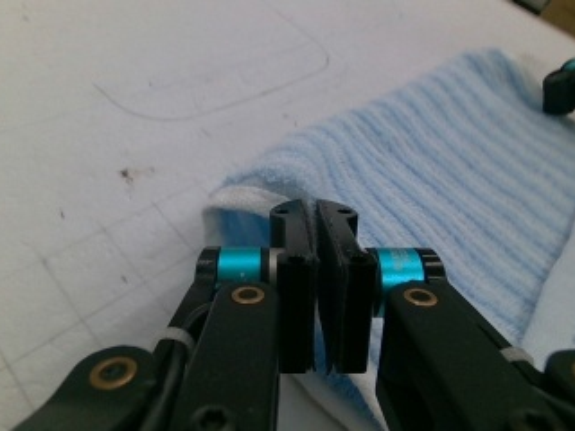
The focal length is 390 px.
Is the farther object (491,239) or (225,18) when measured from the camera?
(225,18)

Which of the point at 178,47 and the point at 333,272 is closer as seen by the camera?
the point at 333,272

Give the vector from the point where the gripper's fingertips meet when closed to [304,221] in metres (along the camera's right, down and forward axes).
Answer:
(-0.001, -0.005, -0.018)

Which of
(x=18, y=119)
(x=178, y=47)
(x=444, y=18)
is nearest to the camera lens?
(x=18, y=119)

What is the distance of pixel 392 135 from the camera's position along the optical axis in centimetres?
20.2

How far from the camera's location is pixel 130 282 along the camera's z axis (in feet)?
0.382

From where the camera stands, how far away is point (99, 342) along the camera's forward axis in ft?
0.340

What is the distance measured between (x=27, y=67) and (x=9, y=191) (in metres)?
0.070

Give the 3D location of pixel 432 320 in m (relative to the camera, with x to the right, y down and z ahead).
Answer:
(0.024, 0.017, 0.065)

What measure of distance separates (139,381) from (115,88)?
0.151 meters

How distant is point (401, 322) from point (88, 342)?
3.28 inches

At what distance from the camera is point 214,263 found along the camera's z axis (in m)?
0.081

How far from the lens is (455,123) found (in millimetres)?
229

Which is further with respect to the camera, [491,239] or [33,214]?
[491,239]

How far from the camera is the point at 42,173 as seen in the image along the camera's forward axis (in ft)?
0.428

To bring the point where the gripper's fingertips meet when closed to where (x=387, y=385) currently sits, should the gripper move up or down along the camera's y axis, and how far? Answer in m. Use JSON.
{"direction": "down", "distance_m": 0.026}

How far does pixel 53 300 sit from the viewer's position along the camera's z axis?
0.106 m

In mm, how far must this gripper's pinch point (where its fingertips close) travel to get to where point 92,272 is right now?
65

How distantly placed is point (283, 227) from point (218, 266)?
0.78 inches

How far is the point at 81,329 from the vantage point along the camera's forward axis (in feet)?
0.341

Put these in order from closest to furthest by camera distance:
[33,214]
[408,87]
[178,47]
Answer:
[33,214] < [178,47] < [408,87]

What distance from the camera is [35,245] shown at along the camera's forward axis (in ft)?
0.375

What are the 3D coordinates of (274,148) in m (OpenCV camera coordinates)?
(-0.006, -0.029, 0.165)

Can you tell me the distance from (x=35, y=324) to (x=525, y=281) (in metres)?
0.181

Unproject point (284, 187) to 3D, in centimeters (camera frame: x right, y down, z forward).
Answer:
(-0.1, -0.8, 11.8)

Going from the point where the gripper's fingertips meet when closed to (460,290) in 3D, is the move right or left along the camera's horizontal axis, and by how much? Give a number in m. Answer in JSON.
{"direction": "right", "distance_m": 0.058}

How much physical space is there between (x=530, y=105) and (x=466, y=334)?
0.865 ft
